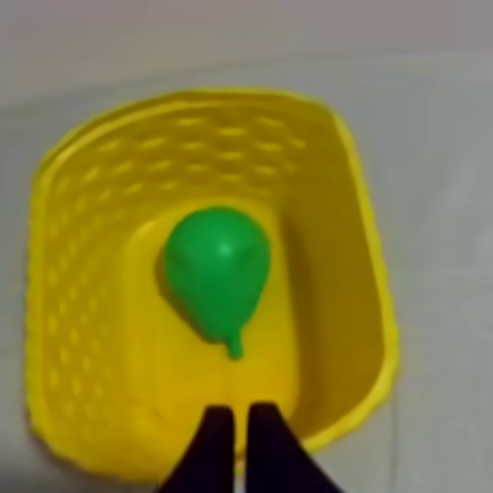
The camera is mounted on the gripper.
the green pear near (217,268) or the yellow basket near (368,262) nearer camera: yellow basket
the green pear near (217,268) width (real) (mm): 70
